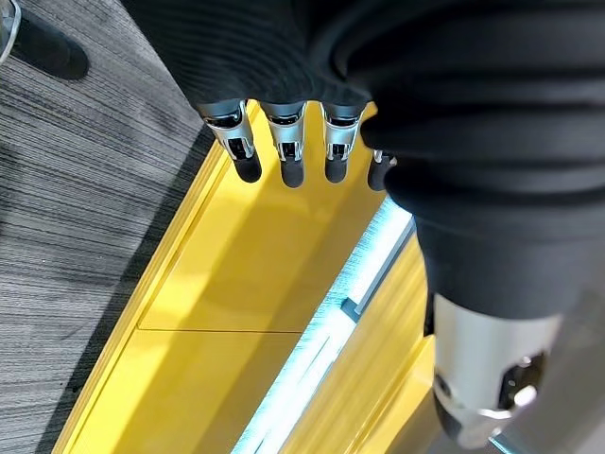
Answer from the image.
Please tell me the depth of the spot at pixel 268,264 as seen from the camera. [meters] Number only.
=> 0.554
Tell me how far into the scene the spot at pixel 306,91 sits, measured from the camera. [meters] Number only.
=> 0.085
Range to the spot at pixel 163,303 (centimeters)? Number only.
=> 44.1
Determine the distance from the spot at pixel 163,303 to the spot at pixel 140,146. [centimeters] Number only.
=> 29.0
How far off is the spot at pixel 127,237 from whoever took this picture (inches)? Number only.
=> 22.3
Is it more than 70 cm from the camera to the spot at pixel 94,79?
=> No
